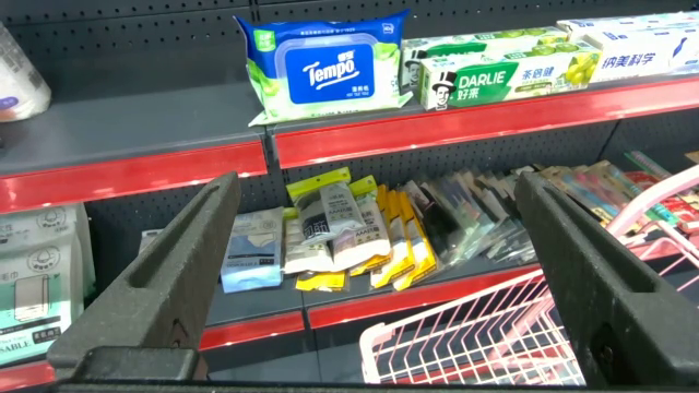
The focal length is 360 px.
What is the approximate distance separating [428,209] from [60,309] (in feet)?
2.47

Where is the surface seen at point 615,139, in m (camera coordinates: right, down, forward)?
(0.748, -0.161, 0.992)

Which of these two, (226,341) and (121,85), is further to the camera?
(226,341)

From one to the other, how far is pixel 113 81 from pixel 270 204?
0.43 m

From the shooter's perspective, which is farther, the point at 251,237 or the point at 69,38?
the point at 251,237

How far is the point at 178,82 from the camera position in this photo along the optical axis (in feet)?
1.71

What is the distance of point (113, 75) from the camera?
1.773ft

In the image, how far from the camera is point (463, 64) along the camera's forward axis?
16.10 inches

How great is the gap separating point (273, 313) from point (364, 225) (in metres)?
0.25

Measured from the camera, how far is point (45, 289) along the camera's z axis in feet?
2.22

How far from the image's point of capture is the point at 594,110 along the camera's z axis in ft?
1.54

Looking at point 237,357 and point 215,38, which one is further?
point 237,357

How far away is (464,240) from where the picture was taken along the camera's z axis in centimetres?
76.8

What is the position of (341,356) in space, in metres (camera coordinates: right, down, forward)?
(-0.012, 0.446, 1.010)

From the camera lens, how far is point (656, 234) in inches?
32.28

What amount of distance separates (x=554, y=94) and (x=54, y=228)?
3.055 ft

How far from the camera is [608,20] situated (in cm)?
49.9
